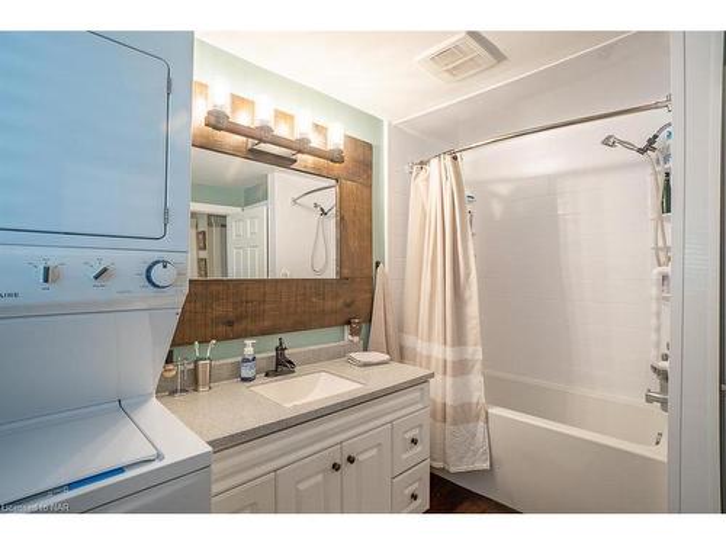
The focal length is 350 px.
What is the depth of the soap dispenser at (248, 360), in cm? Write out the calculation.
Edges: (248, 339), (247, 381)
Physical span: about 18.5 cm
Span in the image = sqrt((248 - 247)^2 + (381 - 339)^2) = 42 px
Distance from the camera = focal length * physical span / span in the image = 350 * 18.5 / 42 = 154.2 cm
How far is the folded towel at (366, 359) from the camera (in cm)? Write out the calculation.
Edges: (346, 358), (391, 358)
Physical span: about 23.6 cm
Span in the image = 391 - 346 = 45 px
Distance from the camera = focal length * physical span / span in the image = 350 * 23.6 / 45 = 183.6 cm
